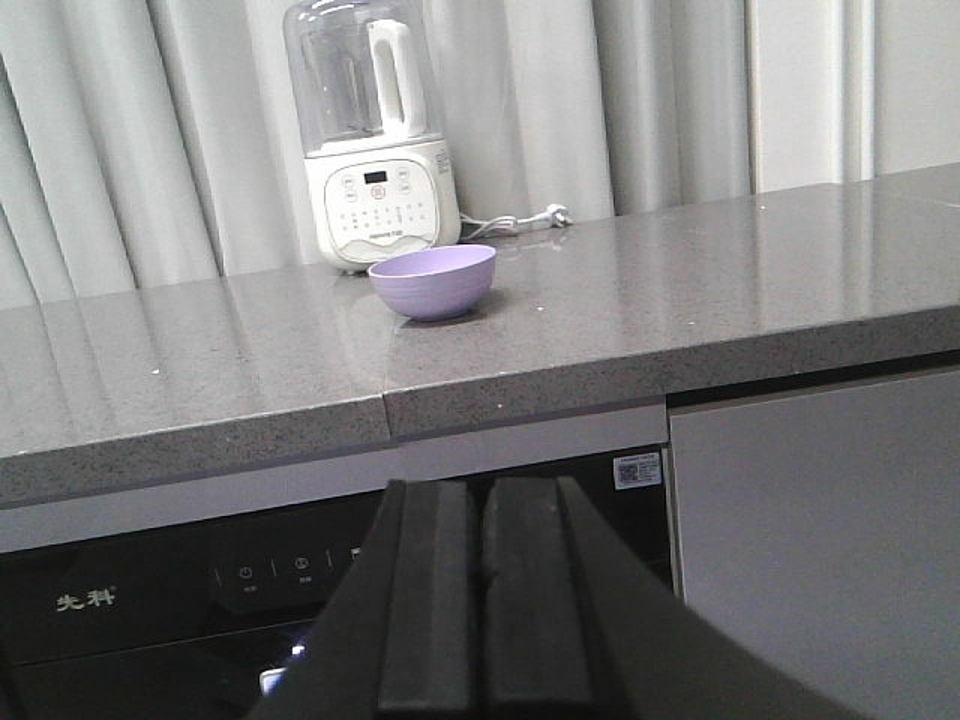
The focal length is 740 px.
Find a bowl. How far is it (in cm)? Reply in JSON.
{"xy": [435, 284], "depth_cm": 70.6}
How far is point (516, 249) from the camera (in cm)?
105.5
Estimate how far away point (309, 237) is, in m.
1.183
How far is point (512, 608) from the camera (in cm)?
8.3
